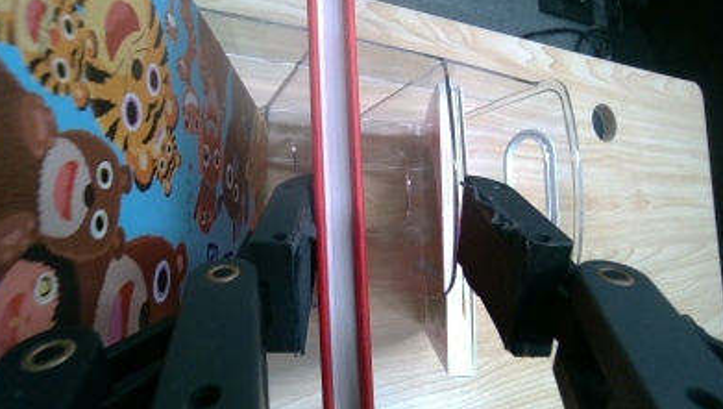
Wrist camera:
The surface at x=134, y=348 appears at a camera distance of 62 millimetres.
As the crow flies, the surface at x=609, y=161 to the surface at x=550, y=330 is 520 millimetres.
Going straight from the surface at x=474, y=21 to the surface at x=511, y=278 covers 1440 millimetres.
